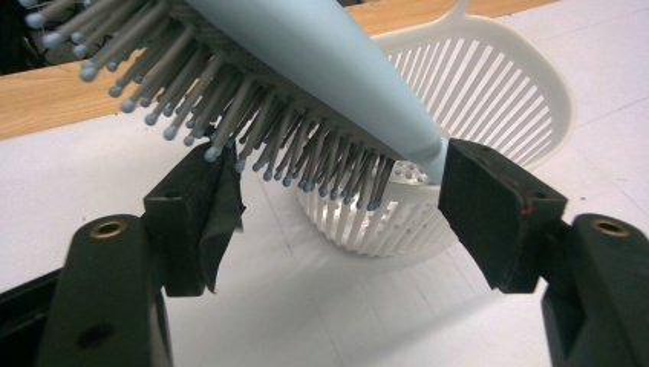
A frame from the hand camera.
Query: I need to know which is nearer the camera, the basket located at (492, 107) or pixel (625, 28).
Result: the basket located at (492, 107)
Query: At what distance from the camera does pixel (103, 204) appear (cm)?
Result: 21.1 cm
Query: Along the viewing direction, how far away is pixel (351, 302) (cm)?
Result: 19.1 cm
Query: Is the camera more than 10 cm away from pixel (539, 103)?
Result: yes
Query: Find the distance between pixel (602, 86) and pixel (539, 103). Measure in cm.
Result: 21.0 cm
